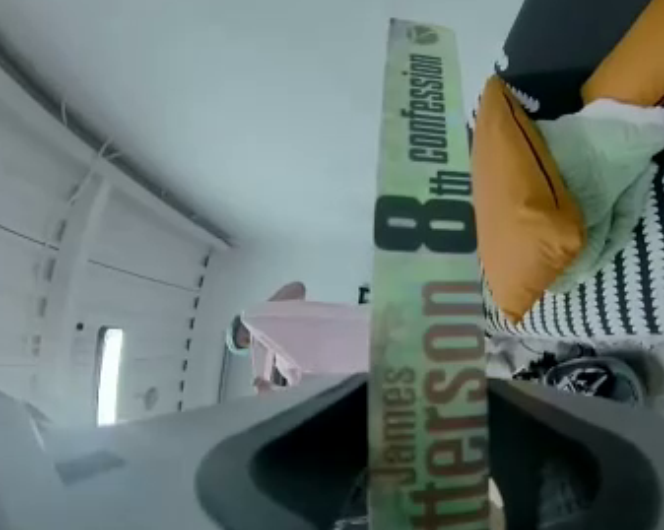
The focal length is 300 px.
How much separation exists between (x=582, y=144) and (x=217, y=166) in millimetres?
1824

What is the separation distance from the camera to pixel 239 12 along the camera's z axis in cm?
70.9

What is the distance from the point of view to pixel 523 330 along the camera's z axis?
87.2 centimetres

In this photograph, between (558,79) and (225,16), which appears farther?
(225,16)

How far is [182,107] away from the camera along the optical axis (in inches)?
49.40

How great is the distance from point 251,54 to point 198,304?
333.4cm

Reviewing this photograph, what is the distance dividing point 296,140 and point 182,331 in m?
2.922

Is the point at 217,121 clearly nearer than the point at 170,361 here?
Yes

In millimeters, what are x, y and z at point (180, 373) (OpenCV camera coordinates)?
(-1796, 1238, 3448)

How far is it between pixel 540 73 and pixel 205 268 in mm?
3876

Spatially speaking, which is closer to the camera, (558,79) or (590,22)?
(590,22)

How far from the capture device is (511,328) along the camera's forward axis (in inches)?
37.62

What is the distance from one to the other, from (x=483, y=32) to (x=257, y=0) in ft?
1.984

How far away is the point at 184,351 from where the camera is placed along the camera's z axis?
11.469 ft

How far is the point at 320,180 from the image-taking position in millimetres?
1634

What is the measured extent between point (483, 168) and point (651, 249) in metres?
0.419

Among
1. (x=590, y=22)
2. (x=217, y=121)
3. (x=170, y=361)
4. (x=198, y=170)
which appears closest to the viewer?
(x=590, y=22)

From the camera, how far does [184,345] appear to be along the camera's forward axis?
350.5cm

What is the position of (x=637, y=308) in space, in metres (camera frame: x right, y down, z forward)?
(0.549, 0.098, 0.362)

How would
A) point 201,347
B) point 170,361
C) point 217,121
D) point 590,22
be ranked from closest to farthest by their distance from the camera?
point 590,22 < point 217,121 < point 170,361 < point 201,347

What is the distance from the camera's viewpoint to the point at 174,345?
3.295 metres

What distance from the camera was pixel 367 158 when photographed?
1303 mm

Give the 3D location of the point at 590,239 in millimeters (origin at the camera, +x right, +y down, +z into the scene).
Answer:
(475, -42, 416)
